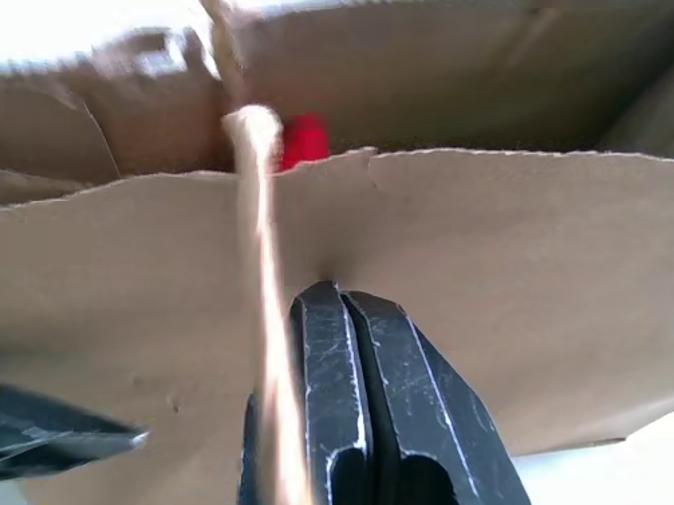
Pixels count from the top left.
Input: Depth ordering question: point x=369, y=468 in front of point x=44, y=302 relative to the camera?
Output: Yes
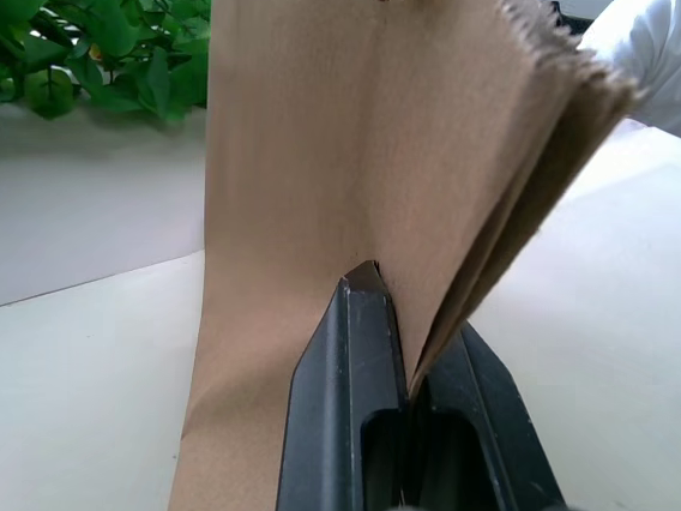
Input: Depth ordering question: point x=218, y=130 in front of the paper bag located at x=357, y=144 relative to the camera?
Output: No
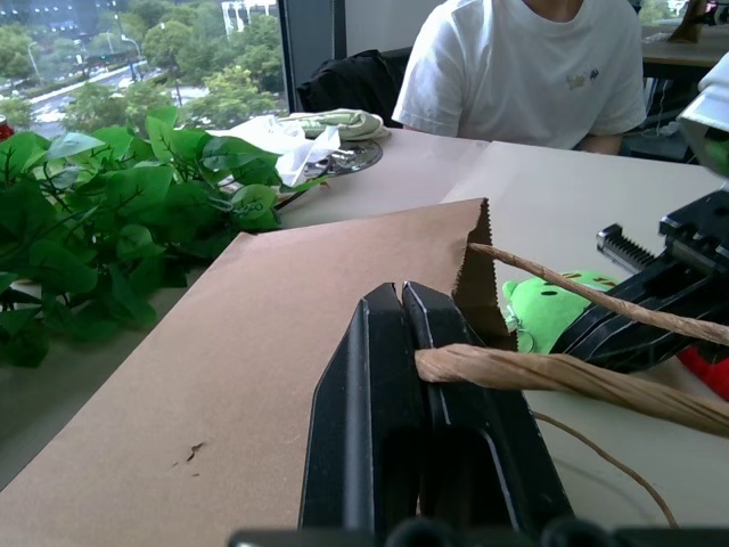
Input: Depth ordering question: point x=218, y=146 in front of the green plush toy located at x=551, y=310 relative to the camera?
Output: No
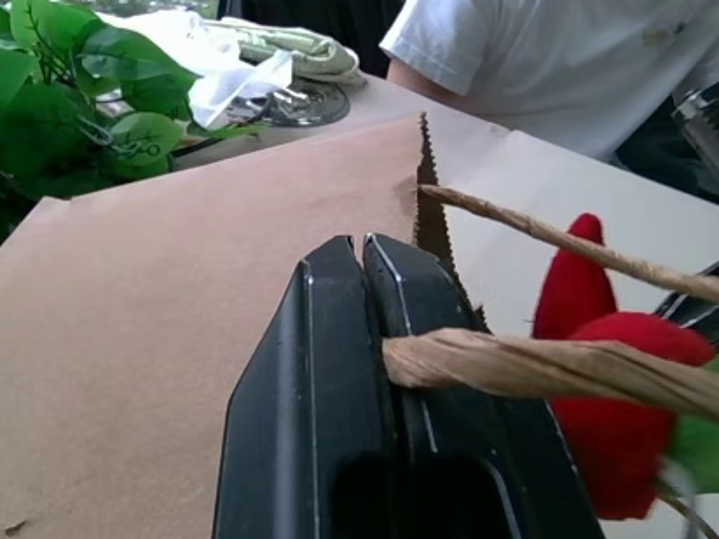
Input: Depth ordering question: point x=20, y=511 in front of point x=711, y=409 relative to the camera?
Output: No
